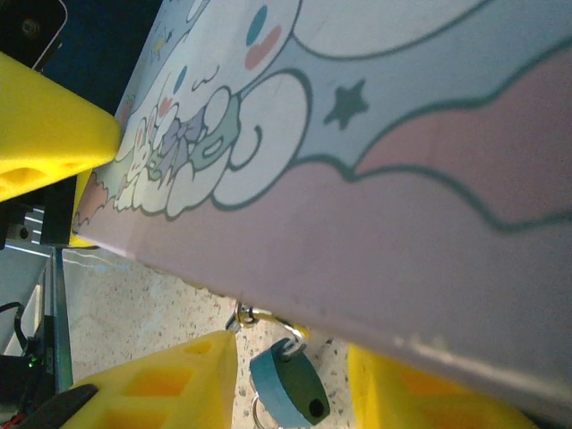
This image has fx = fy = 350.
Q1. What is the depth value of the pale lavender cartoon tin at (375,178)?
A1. 1 inch

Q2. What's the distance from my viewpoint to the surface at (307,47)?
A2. 2 inches

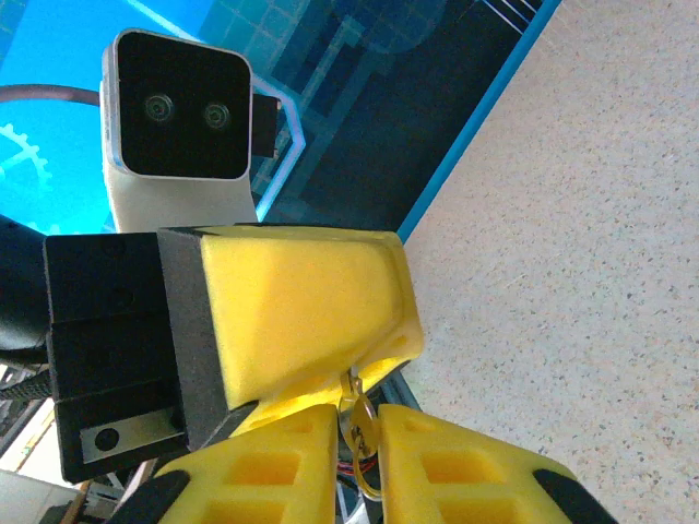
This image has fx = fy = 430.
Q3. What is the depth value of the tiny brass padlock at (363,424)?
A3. 4 inches

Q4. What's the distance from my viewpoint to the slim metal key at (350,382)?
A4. 4 inches

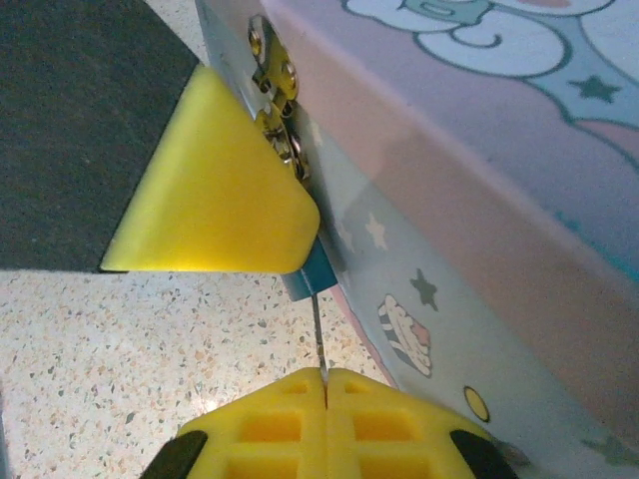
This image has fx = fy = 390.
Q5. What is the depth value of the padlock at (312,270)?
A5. 3 inches

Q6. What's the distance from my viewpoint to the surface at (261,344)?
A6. 7 inches

